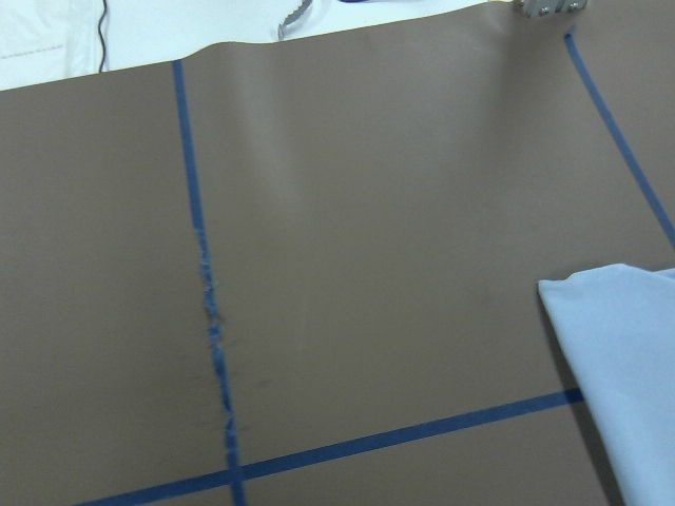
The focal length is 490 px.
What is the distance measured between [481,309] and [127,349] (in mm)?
286

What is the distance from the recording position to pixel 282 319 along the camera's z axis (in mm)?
398

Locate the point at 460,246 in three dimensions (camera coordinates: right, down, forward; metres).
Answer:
(0.104, -0.008, 0.419)

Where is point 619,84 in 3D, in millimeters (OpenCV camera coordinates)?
(279, -169, 484)

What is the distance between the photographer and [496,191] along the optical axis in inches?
17.29

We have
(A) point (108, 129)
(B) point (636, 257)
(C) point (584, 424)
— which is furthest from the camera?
(A) point (108, 129)

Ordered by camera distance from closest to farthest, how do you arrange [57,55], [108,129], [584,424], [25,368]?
[584,424] < [25,368] < [108,129] < [57,55]

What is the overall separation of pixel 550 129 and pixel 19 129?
51.0cm

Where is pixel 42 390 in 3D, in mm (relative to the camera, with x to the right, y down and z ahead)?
(-229, 105, 379)

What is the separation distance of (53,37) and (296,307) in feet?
1.808

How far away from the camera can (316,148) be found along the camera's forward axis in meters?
0.460

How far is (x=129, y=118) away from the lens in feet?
1.565

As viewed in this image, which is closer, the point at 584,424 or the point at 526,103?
the point at 584,424

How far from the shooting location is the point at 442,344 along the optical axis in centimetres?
38.7

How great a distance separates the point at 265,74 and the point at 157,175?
0.491 ft

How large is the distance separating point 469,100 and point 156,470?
42.1cm

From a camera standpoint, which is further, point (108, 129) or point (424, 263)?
point (108, 129)

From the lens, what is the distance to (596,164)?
17.64 inches

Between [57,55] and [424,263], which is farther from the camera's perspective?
[57,55]

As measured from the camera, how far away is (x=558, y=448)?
1.170ft

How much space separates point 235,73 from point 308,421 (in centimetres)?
34.2

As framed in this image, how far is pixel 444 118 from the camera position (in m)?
0.471

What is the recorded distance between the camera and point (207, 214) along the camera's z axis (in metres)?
0.435
